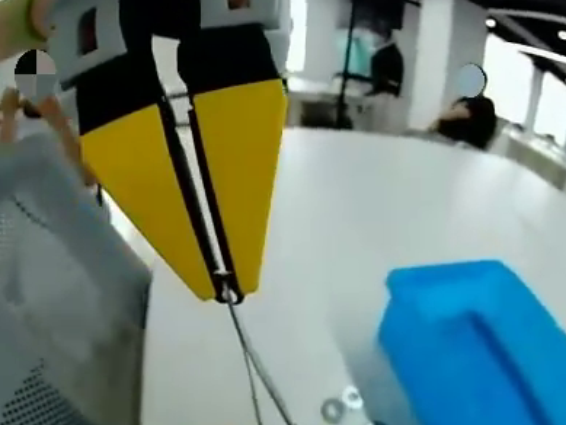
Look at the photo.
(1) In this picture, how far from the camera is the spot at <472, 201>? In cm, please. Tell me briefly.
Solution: 47.0 cm from the camera.
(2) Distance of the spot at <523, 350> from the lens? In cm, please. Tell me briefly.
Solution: Depth: 16.5 cm.
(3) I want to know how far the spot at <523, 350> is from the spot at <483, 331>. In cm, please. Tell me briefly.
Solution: About 4.1 cm, straight-line.
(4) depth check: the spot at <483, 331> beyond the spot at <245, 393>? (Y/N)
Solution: Y
